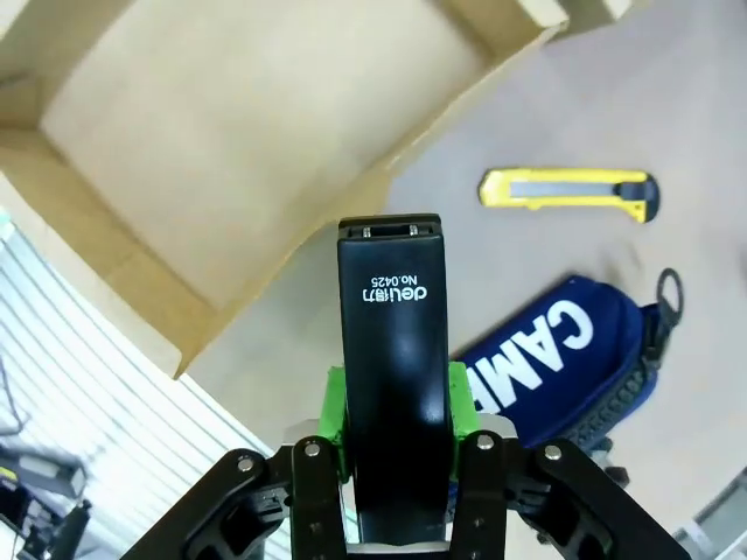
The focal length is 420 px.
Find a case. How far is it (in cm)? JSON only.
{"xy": [560, 351], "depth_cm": 25.1}
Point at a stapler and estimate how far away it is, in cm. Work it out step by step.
Location: (393, 338)
Edges: (345, 381), (449, 377)
Apparent size = √((449 − 345)² + (381 − 377)²) = 104 px
Real size ≈ 2.7 cm
Depth = focal length × real size / apparent size = 420 × 2.7 / 104 = 10.9 cm
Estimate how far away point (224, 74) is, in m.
0.209
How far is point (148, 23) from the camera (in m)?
0.190
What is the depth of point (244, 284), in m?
0.251
